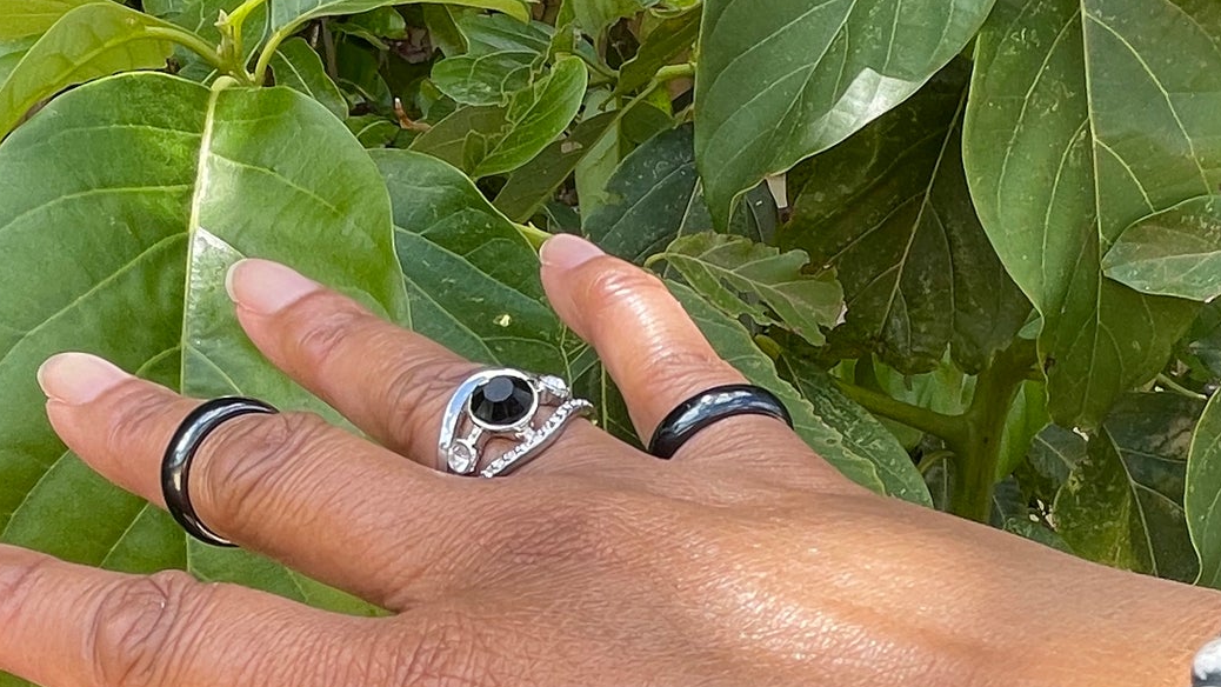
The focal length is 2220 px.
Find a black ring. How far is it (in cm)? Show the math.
Location: (189, 445)
Opposite edges: (175, 518), (226, 395)
Apparent size = √((226 − 175)² + (518 − 395)²) = 133 px
Physical size ≈ 1.4 cm
Distance from the camera = focal length × physical size ÷ apparent size = 2220 × 1.4 ÷ 133 = 23.4 cm
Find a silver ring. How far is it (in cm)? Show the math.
Location: (505, 420)
Opposite edges: (439, 452), (576, 395)
Apparent size = √((576 − 439)² + (452 − 395)²) = 148 px
Physical size ≈ 1.7 cm
Distance from the camera = focal length × physical size ÷ apparent size = 2220 × 1.7 ÷ 148 = 25.5 cm
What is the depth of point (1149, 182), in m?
0.307
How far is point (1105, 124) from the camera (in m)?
0.308
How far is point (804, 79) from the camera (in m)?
0.299
